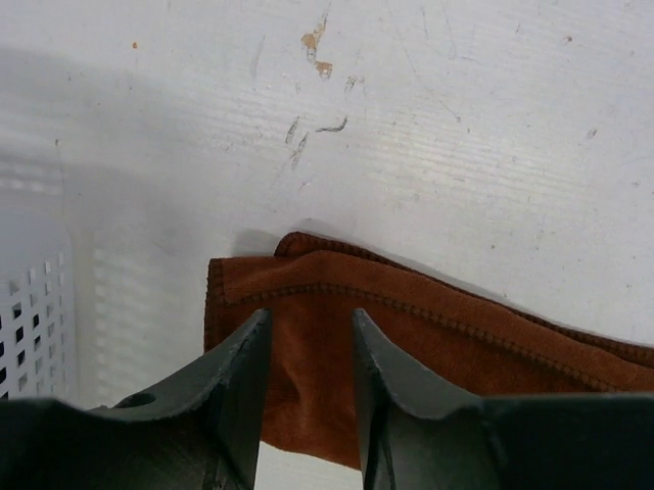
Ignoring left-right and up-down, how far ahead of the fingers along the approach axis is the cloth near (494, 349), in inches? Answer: 0.7 in.
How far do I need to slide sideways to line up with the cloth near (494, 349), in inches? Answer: Right: 3.6 in.
